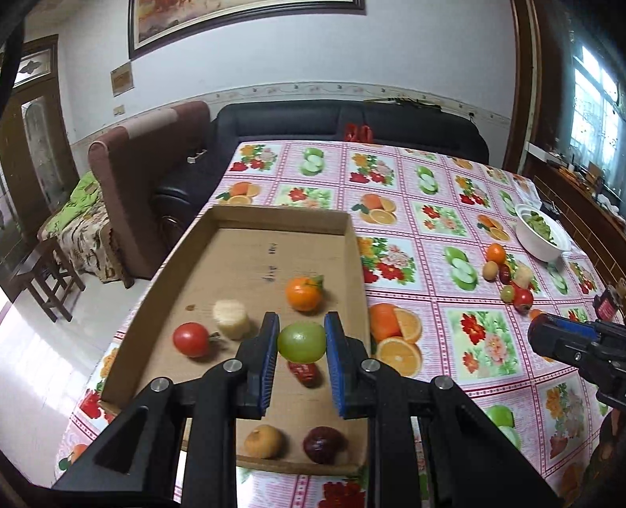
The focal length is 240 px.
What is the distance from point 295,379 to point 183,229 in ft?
4.121

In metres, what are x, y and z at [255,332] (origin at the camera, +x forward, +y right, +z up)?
(0.222, -0.055, -0.076)

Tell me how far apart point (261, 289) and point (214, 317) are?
0.251 ft

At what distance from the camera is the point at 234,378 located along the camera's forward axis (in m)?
0.071

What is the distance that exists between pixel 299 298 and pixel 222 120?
5.183 ft

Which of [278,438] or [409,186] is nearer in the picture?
[278,438]

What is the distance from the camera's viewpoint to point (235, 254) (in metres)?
0.309

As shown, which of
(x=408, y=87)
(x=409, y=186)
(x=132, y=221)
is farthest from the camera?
(x=408, y=87)

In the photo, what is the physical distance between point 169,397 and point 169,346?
17.8 centimetres

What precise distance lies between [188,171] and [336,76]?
3.774ft

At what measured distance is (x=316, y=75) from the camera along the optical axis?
1346 millimetres

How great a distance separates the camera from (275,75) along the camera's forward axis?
1361mm

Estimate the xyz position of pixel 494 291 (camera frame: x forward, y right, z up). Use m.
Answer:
(0.270, 0.256, -0.052)

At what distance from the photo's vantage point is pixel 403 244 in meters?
0.342

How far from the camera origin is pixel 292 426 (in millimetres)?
156

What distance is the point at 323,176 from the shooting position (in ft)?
1.522

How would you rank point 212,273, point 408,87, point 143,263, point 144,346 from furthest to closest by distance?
point 408,87, point 143,263, point 212,273, point 144,346

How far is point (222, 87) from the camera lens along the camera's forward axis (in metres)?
1.416

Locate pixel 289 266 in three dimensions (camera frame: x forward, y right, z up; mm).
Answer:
(296, -28, -15)

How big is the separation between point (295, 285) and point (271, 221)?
0.142m

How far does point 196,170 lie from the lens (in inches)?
48.66

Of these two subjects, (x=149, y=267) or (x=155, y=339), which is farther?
(x=149, y=267)

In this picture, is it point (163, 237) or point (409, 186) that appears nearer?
point (409, 186)
